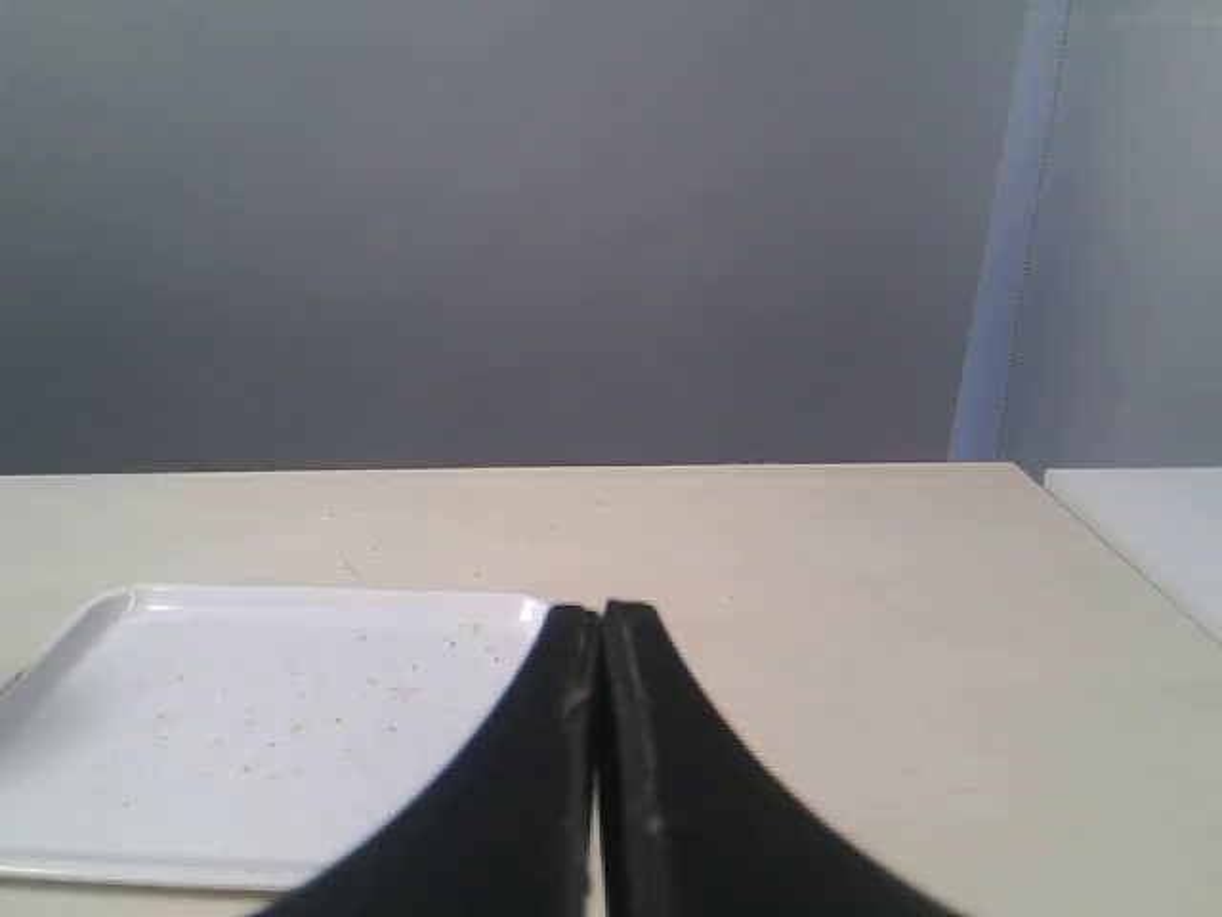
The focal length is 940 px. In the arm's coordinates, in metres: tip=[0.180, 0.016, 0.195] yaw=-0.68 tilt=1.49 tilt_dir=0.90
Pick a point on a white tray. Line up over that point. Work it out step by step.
White tray: at (251, 726)
Spot straight below the gripper: below the picture
Error right in the picture ≈ -0.166 m
Error up in the picture ≈ 0.249 m
Picture right, in the arm's axes = (cos(yaw), sin(yaw)) = (cos(-0.68), sin(-0.68)) = (0.778, -0.629)
Picture up, in the arm's axes = (-sin(yaw), cos(yaw)) = (0.629, 0.778)
Move = error right × picture right + error up × picture up = -0.166 × (0.778, -0.629) + 0.249 × (0.629, 0.778) = (0.027, 0.298) m
Target = tip + move = (0.180, 0.016) + (0.027, 0.298) = (0.207, 0.314) m
Distance to move = √(0.027² + 0.298²) = 0.299 m
Lined up before moving (within 0.02 m)? 0.299 ≥ 0.02, so no
